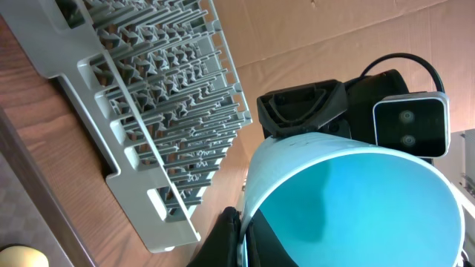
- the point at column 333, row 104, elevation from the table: 32.2 cm
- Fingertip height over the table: 27.3 cm
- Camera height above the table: 31.1 cm
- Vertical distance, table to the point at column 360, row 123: 34.0 cm
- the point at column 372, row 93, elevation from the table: 35.3 cm
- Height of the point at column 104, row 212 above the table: 0.0 cm
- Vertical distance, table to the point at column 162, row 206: 6.2 cm
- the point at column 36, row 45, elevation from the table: 2.1 cm
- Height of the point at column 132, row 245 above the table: 0.0 cm
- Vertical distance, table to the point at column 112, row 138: 5.2 cm
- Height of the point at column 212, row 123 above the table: 6.3 cm
